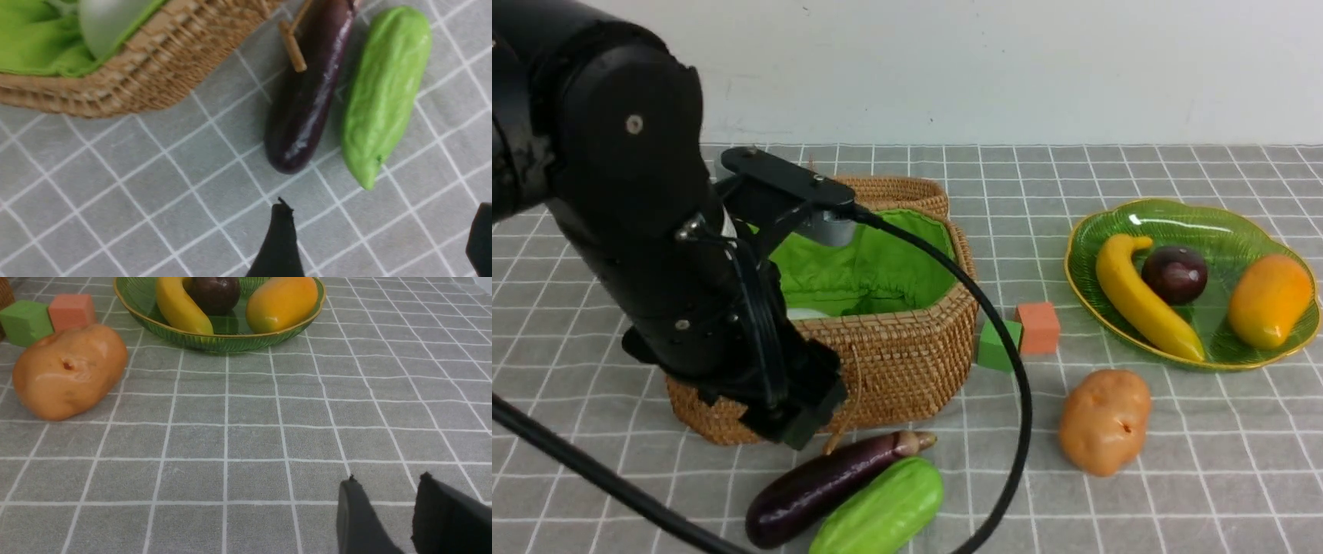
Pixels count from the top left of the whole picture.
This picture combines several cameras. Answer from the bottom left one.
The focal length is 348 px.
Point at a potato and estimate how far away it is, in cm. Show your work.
Position in the image: (69, 371)
Edge pixels: (56, 333), (87, 410)
Size in the image = sqrt((87 - 56)^2 + (410 - 333)^2) = 83 px
Physical size: about 6.7 cm
Distance = focal length * physical size / size in the image = 348 * 6.7 / 83 = 28.1 cm
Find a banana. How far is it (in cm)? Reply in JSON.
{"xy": [180, 305], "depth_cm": 38.2}
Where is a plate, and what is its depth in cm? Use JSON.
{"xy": [231, 343], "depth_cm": 36.1}
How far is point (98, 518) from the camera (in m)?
0.23
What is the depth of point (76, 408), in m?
0.28
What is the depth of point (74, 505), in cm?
23.8
